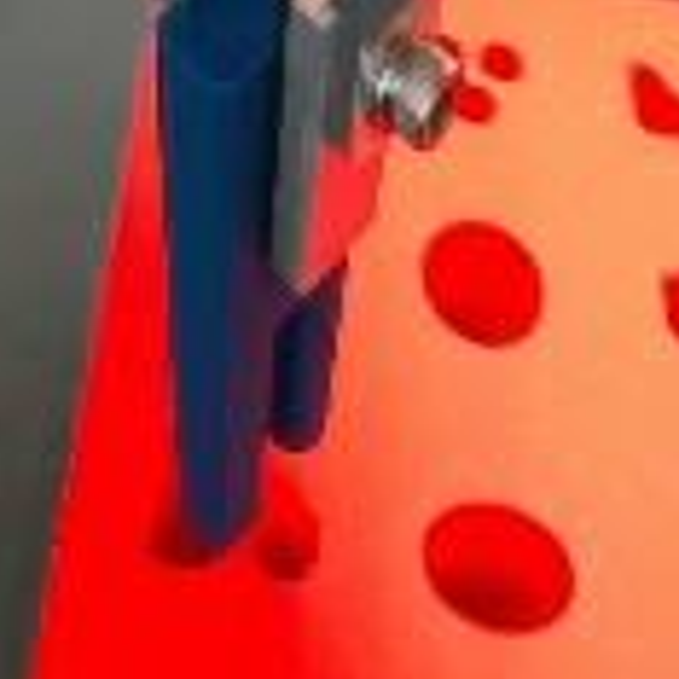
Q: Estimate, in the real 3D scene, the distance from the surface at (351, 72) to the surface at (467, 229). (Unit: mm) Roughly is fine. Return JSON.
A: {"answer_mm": 174}
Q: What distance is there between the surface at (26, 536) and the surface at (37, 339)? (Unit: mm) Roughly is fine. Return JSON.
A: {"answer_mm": 56}
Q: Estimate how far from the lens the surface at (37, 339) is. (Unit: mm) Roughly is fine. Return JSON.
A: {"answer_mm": 300}
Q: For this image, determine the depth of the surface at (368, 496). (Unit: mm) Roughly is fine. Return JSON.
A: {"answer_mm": 235}
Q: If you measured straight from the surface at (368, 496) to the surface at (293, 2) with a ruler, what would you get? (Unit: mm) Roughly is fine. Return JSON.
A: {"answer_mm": 135}
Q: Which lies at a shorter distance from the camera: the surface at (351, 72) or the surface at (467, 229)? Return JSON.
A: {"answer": "surface at (351, 72)"}
